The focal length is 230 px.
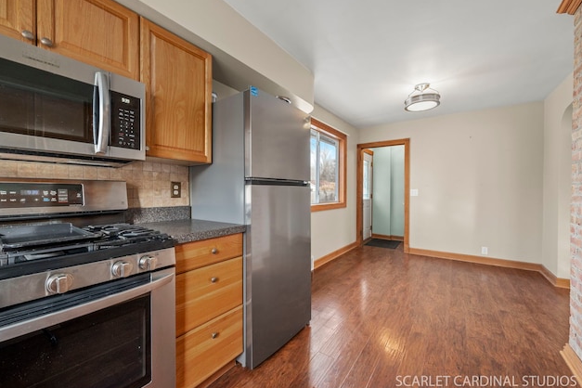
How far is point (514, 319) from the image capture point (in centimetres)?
209

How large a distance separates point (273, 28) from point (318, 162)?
2.12 m

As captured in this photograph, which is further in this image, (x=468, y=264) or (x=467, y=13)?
(x=468, y=264)

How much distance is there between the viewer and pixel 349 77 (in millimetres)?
2675

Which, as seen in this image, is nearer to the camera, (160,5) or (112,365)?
(112,365)

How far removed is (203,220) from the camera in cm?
169

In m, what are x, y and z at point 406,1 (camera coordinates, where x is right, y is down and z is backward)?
(0.77, -1.30, -1.59)

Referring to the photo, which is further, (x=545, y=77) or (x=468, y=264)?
(x=468, y=264)

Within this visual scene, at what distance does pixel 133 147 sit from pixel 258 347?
1401 millimetres

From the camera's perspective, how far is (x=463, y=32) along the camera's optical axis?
189 cm

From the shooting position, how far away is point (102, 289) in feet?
2.91

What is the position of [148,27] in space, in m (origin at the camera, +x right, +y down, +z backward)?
(-0.80, -0.93, -1.30)

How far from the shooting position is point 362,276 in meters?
3.20

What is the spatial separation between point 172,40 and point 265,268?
152cm

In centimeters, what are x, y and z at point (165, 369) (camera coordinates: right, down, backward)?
(-58, 81, -108)

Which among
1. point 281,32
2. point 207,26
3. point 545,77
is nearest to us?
point 207,26

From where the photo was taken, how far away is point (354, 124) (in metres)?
4.56

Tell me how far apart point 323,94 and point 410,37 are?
4.31 feet

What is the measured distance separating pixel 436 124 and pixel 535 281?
2600 mm

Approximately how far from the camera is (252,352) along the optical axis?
148cm

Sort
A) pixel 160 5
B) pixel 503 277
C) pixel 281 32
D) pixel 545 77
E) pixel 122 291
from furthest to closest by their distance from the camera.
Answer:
1. pixel 503 277
2. pixel 545 77
3. pixel 281 32
4. pixel 160 5
5. pixel 122 291

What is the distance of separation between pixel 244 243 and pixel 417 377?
134 cm

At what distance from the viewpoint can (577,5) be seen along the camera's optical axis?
1.50m
